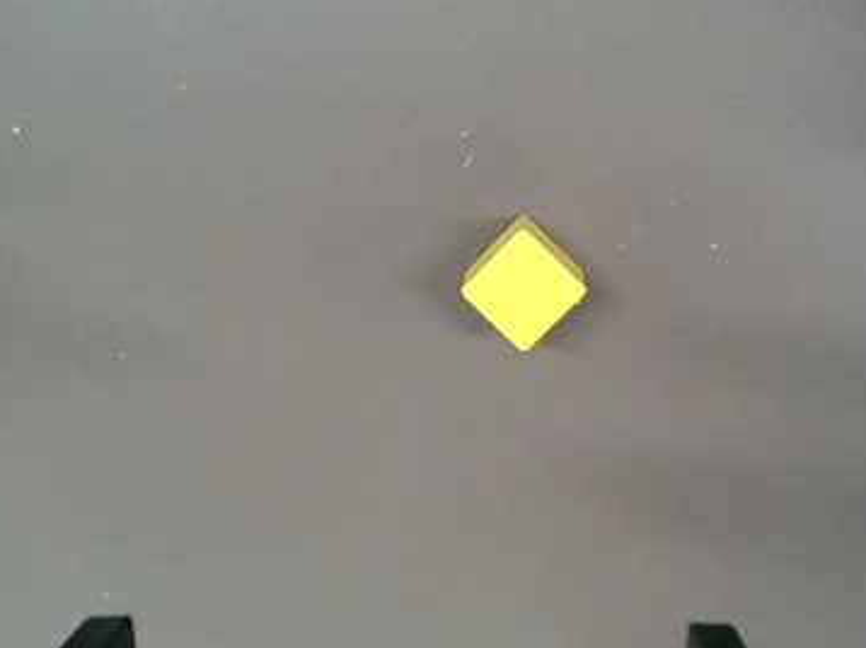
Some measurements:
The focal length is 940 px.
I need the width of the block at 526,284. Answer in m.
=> Around 0.055 m
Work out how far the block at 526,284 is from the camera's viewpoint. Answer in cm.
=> Around 50.2 cm
